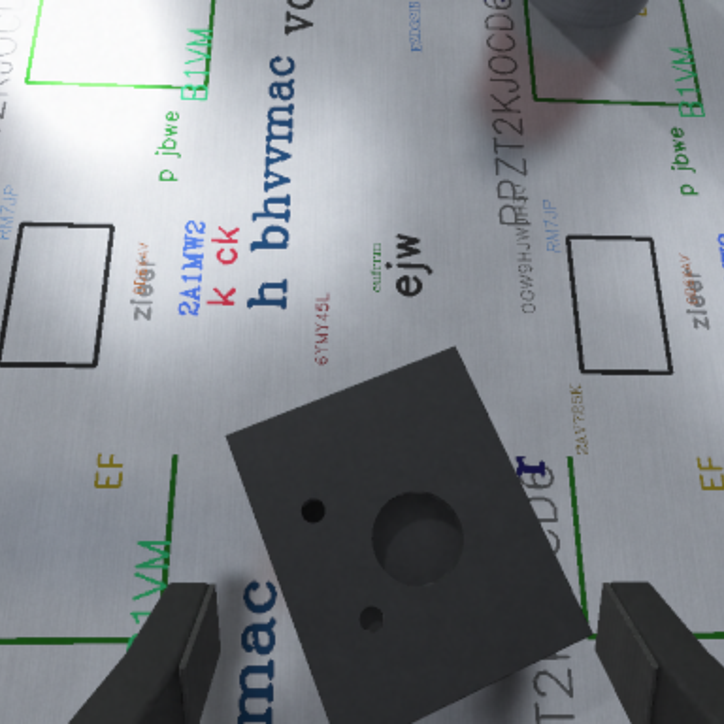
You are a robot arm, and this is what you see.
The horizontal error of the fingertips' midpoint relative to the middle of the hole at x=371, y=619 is 7mm.
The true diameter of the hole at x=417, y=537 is 24mm.
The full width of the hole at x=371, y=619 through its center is 6mm.
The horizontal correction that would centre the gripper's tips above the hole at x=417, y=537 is 18mm.
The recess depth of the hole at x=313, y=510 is 9mm.
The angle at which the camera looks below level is 73°.
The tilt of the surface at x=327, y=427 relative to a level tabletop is 0°.
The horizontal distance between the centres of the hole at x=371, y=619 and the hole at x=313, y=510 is 31mm.
